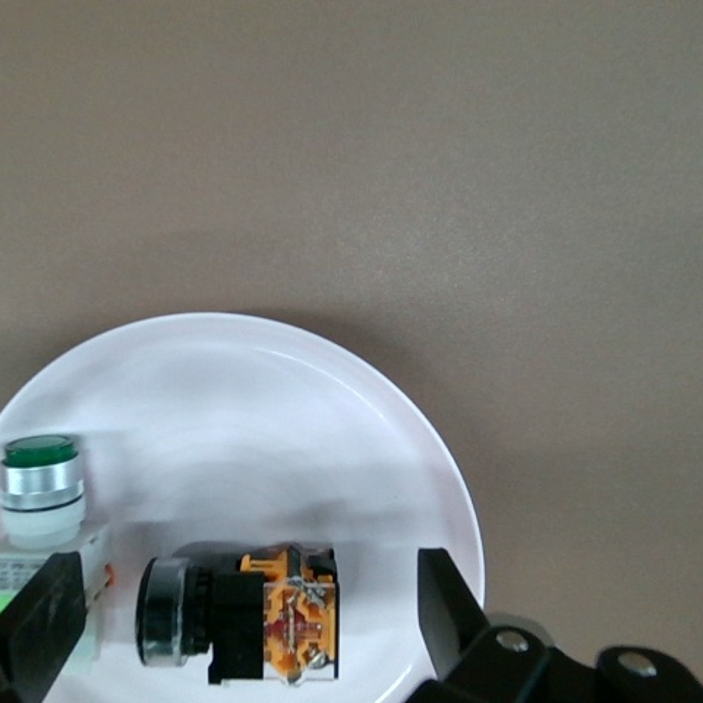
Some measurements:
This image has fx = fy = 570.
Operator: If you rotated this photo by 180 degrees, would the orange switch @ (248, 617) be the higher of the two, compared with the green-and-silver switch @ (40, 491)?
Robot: yes
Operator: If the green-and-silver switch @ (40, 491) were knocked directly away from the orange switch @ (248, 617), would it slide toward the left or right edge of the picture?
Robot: left
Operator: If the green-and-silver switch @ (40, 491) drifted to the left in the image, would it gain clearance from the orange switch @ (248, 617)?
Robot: yes
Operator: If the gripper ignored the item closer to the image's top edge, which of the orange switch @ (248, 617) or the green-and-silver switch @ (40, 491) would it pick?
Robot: the orange switch
